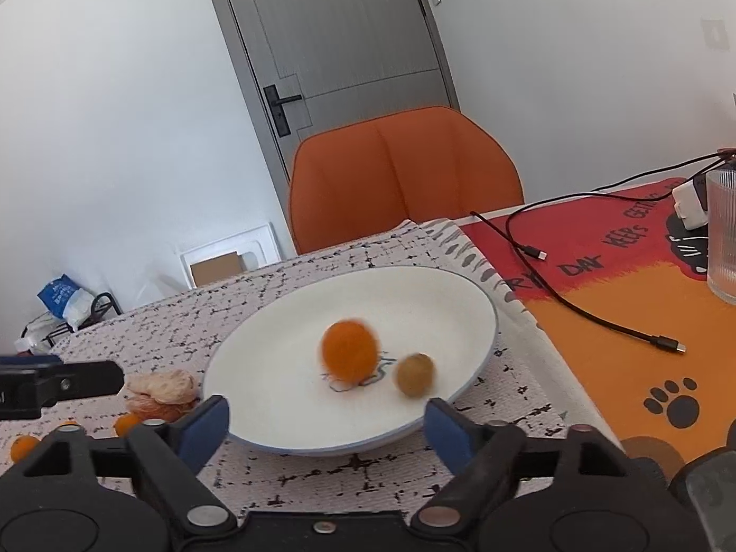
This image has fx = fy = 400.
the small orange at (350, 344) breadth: 40 millimetres
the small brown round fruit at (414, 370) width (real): 25 millimetres
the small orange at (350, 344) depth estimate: 264 millimetres
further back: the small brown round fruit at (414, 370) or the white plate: The white plate
